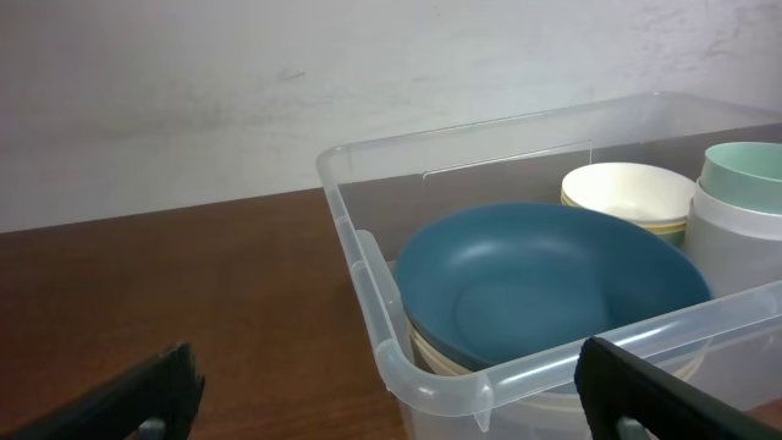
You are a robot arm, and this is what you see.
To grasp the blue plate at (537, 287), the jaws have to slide right.
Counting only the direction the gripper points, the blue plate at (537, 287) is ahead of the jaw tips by 0.201 meters.
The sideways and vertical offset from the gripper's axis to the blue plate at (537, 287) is 0.120 meters right and 0.122 meters down.
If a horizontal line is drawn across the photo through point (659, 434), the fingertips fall above it.
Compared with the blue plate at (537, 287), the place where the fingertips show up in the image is lower.
